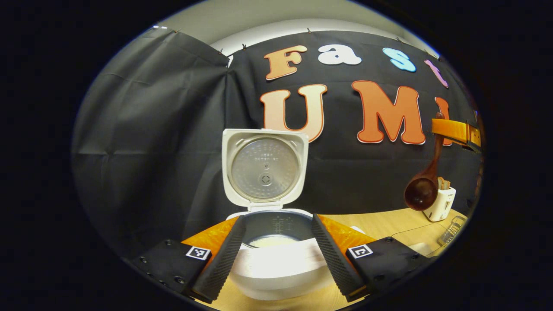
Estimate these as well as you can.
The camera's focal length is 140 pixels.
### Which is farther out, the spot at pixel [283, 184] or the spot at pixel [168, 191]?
The spot at pixel [168, 191].

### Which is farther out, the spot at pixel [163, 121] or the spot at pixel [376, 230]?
The spot at pixel [163, 121].

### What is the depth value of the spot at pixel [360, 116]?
17 inches.

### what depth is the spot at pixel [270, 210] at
15 inches.

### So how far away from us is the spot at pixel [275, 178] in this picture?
15 inches.

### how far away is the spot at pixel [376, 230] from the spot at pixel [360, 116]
20 inches.

